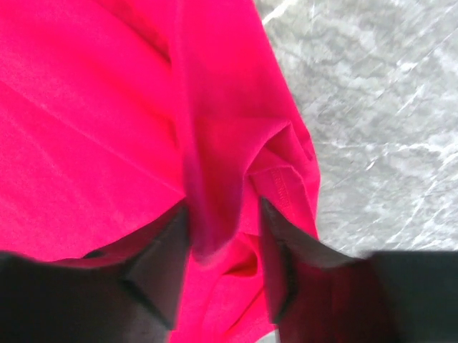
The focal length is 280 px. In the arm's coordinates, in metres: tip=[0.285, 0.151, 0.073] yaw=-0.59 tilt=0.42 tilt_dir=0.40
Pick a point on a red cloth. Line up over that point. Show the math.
Red cloth: at (140, 105)
Where the gripper would land: (222, 198)
Gap right in the image ≈ -0.038 m
Gap up in the image ≈ 0.043 m
Image right, in the arm's axes = (cos(yaw), sin(yaw)) = (cos(-0.59), sin(-0.59)) = (0.831, -0.556)
Image up, in the arm's axes = (-sin(yaw), cos(yaw)) = (0.556, 0.831)
Move = gap right · image right + gap up · image up = -0.038 · (0.831, -0.556) + 0.043 · (0.556, 0.831) = (-0.008, 0.057) m
New position = tip + move = (0.285, 0.151) + (-0.008, 0.057) = (0.277, 0.208) m
Length of the move = √((-0.008)² + 0.057²) = 0.058 m
Lined up before the move (within 0.02 m)? 0.058 ≥ 0.02, so no
